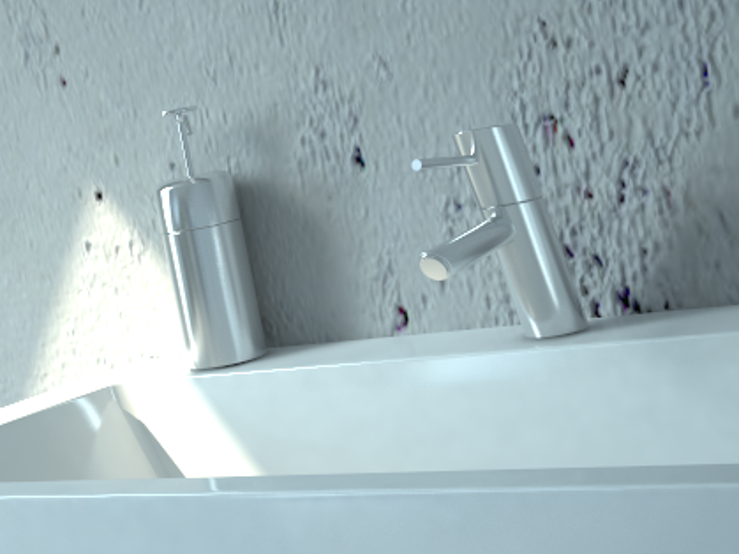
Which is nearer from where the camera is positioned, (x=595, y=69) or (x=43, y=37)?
(x=595, y=69)

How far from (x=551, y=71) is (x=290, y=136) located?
215mm

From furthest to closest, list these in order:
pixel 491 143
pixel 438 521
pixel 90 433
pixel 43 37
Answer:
1. pixel 43 37
2. pixel 90 433
3. pixel 491 143
4. pixel 438 521

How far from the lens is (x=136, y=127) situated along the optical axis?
1.24 meters

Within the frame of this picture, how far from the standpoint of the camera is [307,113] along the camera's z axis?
115cm

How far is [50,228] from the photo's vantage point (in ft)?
4.31

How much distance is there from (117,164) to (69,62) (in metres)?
0.09

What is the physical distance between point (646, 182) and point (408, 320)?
8.2 inches

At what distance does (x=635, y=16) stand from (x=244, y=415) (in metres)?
0.39

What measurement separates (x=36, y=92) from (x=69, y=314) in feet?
0.63

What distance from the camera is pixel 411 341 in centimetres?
111

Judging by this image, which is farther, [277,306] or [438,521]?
[277,306]

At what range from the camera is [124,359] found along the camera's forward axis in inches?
51.0

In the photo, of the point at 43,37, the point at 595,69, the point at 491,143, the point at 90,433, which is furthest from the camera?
the point at 43,37

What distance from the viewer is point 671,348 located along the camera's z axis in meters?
0.95

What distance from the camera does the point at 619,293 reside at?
105 centimetres

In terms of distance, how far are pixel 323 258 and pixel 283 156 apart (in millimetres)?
82

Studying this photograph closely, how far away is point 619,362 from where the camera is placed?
38.3 inches

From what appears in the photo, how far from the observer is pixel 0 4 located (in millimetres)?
1296

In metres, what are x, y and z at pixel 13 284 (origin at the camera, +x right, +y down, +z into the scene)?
(-0.31, 0.01, 1.35)

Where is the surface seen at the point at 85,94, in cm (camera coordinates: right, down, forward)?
(-23, -15, 126)

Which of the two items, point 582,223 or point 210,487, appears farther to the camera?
point 582,223

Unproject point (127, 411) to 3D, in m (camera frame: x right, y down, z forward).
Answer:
(-0.19, 0.10, 1.19)
